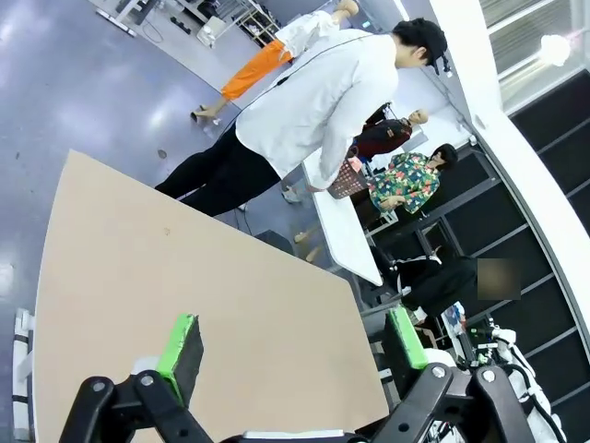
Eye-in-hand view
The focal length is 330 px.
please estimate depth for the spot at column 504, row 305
about 382.2 cm
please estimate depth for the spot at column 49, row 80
about 149.7 cm
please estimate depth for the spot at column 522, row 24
about 299.5 cm
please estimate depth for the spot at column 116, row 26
about 233.7 cm
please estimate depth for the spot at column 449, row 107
about 450.3 cm
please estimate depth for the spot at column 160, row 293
about 58.4 cm
